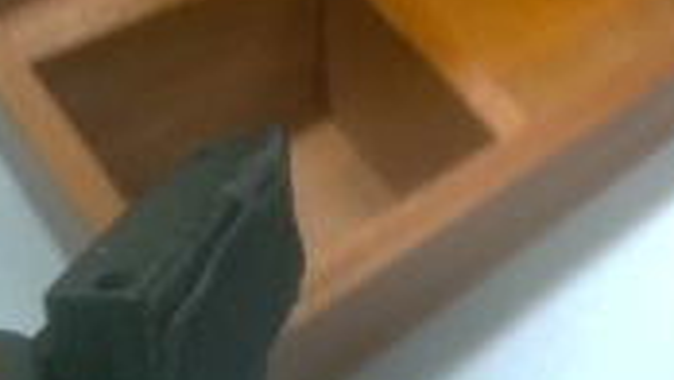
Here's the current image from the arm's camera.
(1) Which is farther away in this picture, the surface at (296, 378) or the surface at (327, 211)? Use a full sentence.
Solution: Between the surface at (296, 378) and the surface at (327, 211), the one lying at greater depth is the surface at (327, 211).
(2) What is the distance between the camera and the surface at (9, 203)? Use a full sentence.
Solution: The camera sees the surface at (9, 203) at a depth of 18.6 cm.
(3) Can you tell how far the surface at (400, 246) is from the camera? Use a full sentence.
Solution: Looking through the camera, the surface at (400, 246) is about 13.1 cm away.
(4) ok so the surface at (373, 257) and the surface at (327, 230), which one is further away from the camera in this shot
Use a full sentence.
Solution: Between the surface at (373, 257) and the surface at (327, 230), the object deeper in the scene is the surface at (327, 230).
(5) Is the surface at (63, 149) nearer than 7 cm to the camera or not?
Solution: No.
